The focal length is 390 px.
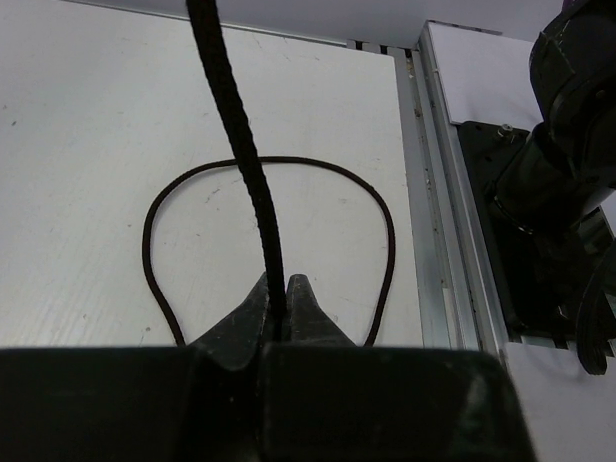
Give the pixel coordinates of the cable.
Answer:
(250, 165)

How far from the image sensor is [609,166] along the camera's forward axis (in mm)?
212

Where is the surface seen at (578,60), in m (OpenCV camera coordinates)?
(0.136, -0.086, 0.200)

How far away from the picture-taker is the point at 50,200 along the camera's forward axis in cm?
24.8

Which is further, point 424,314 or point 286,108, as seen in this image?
point 286,108

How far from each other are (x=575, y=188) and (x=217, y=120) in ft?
0.850

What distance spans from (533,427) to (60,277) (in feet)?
0.887

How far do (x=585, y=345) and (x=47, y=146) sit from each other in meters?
0.371

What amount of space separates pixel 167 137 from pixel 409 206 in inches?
7.53

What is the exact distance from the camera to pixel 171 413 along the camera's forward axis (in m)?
0.035

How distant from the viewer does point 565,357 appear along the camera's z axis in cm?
23.3

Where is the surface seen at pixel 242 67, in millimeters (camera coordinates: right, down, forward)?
(-62, -154, 371)

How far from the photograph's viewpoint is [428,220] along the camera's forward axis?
0.293 m

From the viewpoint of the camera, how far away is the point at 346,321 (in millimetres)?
227

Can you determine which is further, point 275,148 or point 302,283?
point 275,148

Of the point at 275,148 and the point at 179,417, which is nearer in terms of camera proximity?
the point at 179,417

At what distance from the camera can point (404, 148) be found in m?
0.346

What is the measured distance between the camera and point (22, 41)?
347 mm
